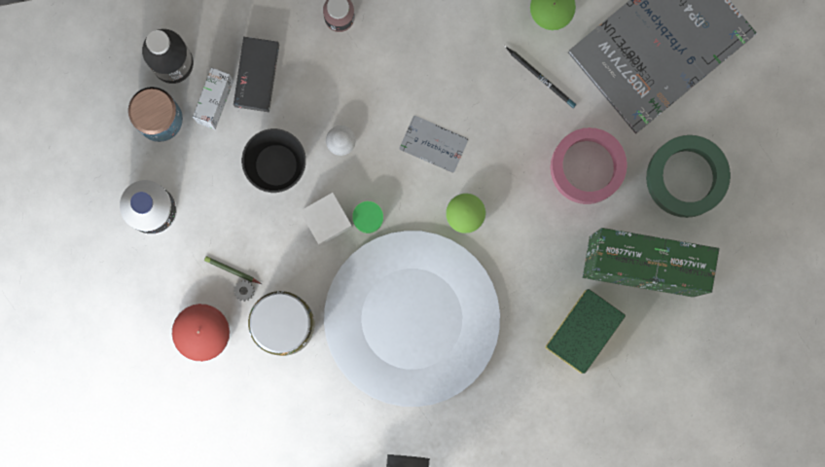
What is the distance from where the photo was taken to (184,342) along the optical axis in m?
3.463

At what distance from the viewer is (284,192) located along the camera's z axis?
11.629ft

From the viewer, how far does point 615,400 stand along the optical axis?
353.1 centimetres

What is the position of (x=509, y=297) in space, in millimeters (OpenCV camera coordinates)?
(138, 91, 3539)

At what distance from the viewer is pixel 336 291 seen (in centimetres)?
352.3

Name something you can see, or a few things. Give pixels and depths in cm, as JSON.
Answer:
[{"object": "jar", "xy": [281, 323], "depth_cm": 342.1}, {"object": "sponge", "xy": [585, 331], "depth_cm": 349.7}]

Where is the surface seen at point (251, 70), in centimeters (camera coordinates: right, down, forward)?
(-22.8, -23.1, 351.9)

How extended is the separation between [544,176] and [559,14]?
9.18 inches

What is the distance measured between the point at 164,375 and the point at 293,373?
0.598 ft

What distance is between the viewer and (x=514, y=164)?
354.9 cm

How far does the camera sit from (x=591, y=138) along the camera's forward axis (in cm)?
351.1

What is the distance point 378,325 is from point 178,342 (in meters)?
0.286

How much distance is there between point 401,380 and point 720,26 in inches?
26.68

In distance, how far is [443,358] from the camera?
3529 millimetres

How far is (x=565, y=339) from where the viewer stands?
3.496m
